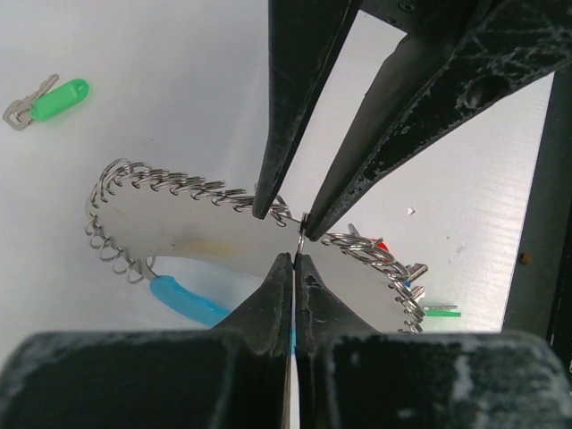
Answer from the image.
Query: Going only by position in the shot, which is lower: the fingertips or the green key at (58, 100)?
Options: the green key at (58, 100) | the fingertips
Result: the fingertips
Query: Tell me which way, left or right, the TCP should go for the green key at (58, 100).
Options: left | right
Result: left
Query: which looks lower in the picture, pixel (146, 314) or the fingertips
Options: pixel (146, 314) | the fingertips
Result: pixel (146, 314)
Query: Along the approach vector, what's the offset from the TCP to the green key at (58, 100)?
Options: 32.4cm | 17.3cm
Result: 17.3cm
